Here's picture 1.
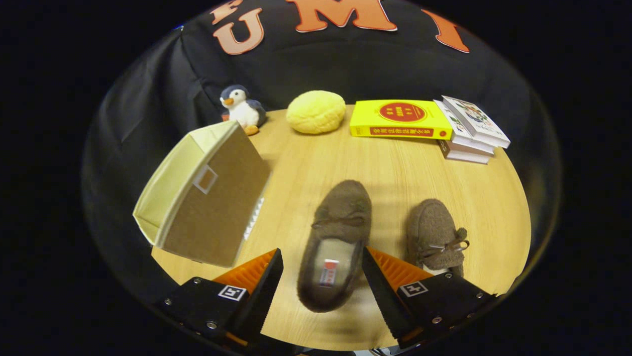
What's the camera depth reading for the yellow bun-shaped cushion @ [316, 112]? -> I'd say 37.8 cm.
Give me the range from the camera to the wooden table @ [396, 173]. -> It's 30.9 cm away.
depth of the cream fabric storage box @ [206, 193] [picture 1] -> The cream fabric storage box @ [206, 193] sits about 20.4 cm away.
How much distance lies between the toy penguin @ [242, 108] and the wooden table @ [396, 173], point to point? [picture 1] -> Looks like 52.0 cm.
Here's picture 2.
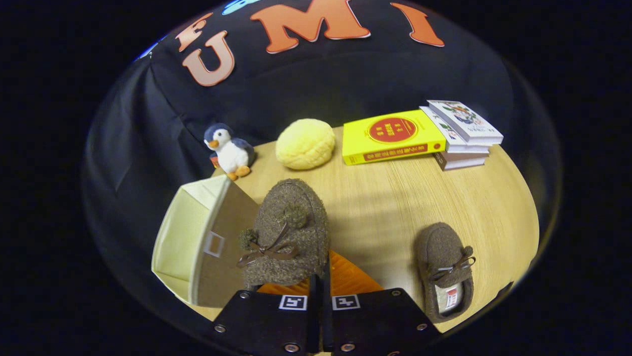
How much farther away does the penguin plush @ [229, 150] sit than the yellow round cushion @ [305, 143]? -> Approximately 10.6 cm.
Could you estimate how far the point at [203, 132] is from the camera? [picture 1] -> That's 29.5 cm.
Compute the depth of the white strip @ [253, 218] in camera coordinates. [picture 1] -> Roughly 31.5 cm.
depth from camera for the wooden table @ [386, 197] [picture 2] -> Looks like 31.6 cm.
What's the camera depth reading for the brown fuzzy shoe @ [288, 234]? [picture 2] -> The brown fuzzy shoe @ [288, 234] sits about 12.1 cm away.
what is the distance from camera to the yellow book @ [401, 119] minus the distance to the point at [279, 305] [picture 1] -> 15.8 cm, approximately.
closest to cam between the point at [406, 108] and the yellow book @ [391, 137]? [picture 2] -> Going with the yellow book @ [391, 137].
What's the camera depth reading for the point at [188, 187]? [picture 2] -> The point at [188, 187] sits about 29.9 cm away.
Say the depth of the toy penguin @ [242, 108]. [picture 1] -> The camera is 47.7 cm from the toy penguin @ [242, 108].
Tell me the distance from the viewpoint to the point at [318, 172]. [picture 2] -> I'd say 43.1 cm.
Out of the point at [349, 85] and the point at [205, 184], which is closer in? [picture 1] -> The point at [205, 184], it seems.
